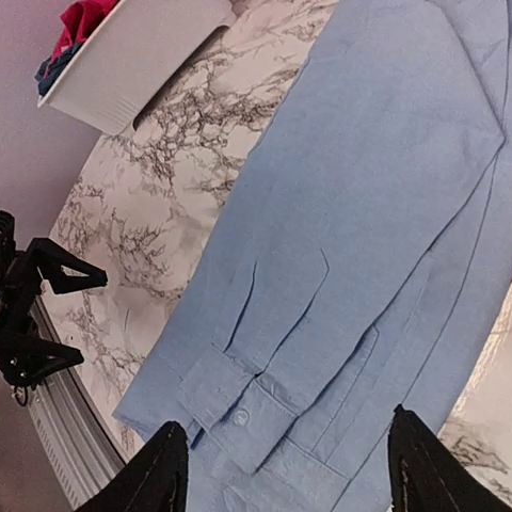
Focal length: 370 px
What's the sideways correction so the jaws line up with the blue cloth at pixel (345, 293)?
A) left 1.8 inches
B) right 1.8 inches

B

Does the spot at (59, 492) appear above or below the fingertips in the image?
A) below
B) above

A

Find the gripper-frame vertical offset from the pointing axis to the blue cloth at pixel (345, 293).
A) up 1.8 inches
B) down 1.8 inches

B

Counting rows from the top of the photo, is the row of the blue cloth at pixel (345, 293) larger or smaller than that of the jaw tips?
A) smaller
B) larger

A

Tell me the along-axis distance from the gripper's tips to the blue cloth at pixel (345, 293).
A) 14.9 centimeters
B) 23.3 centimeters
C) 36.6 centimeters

A

